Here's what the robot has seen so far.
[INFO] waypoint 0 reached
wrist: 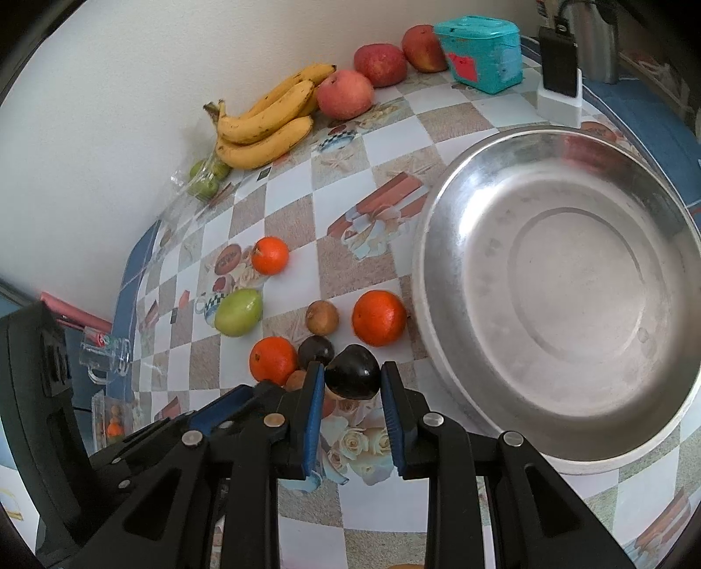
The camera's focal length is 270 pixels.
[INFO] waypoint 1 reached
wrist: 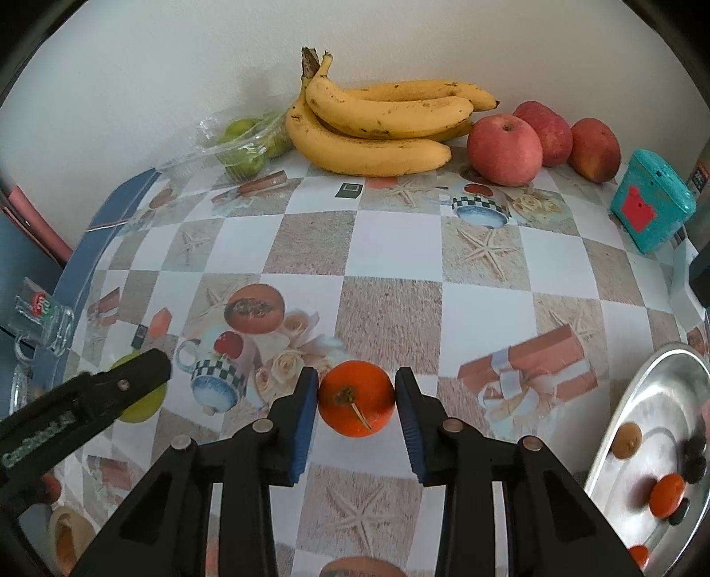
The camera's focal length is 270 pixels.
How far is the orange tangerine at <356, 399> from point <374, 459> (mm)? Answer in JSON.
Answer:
{"answer_mm": 53}
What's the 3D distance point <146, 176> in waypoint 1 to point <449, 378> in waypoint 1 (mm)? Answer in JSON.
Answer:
{"answer_mm": 616}
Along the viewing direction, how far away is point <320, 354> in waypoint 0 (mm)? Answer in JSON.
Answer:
{"answer_mm": 184}
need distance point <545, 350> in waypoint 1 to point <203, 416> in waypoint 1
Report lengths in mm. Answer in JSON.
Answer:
{"answer_mm": 236}
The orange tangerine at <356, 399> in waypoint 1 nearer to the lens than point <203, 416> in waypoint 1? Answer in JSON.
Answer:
{"answer": true}
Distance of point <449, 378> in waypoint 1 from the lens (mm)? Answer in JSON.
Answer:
{"answer_mm": 148}
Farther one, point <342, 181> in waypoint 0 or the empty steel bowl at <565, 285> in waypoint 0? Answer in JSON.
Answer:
{"answer": "point <342, 181> in waypoint 0"}
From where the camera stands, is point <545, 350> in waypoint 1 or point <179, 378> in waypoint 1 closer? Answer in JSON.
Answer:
{"answer": "point <545, 350> in waypoint 1"}
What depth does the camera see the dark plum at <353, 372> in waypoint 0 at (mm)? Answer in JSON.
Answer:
{"answer_mm": 116}
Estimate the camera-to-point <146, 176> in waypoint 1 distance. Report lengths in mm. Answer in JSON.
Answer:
{"answer_mm": 387}
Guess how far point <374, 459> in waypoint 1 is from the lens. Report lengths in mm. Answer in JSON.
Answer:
{"answer_mm": 136}
